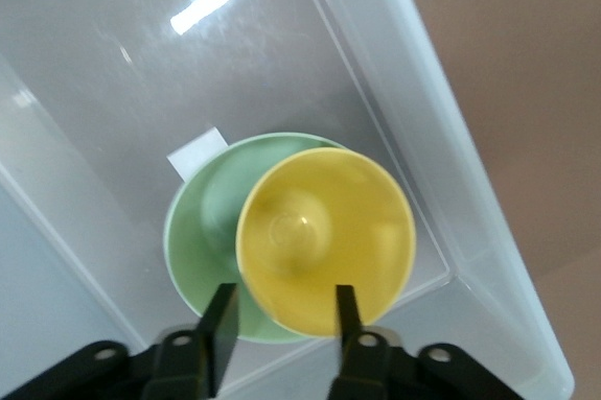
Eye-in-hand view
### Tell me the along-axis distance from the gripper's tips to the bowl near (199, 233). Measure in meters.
0.078 meters.

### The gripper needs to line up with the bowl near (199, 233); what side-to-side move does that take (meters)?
0.057 meters left.

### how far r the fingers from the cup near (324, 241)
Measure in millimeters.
73 millimeters.

